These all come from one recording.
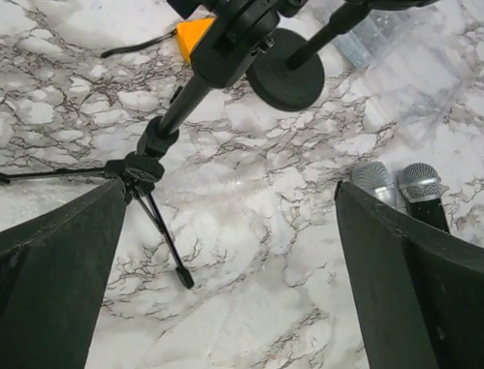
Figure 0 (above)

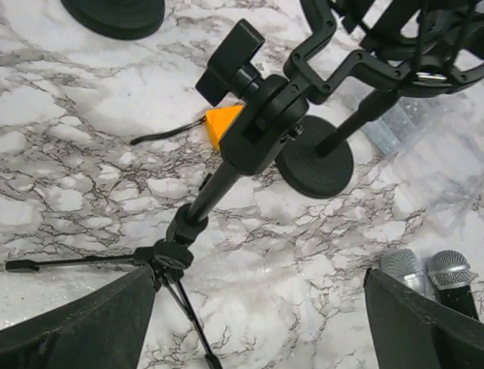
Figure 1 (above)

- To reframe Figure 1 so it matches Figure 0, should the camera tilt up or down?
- down
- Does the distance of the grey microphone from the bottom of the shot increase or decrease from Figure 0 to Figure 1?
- decrease
